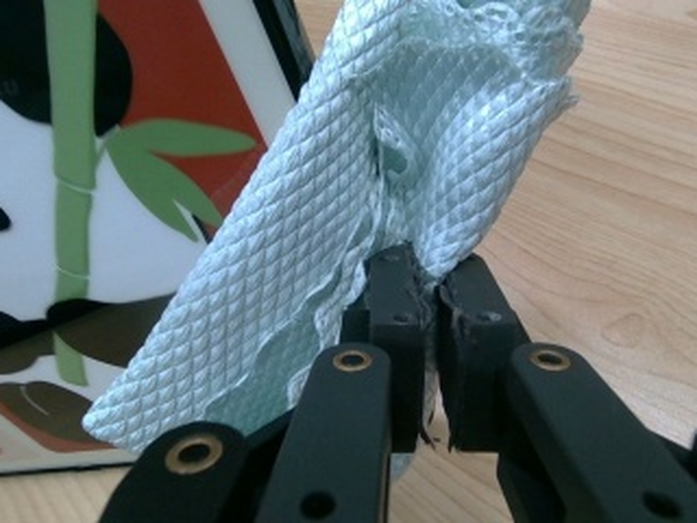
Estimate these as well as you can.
Prompt: What is the direct line distance between point 242,216 and the cloth @ 360,219?
Response: Close to 2.2 cm.

Prompt: please estimate depth for the cloth @ 360,219
Response: Looks like 9.0 cm.

Prompt: Which is nearer to us in this shot, point 49,497 or point 334,395?
Response: Point 334,395 sits closer.

Prompt: Using depth, how far is point 475,310 from point 49,497?
Response: approx 22.1 cm

Prompt: Point 521,199 or point 327,354, farther from camera?
Response: Point 521,199.

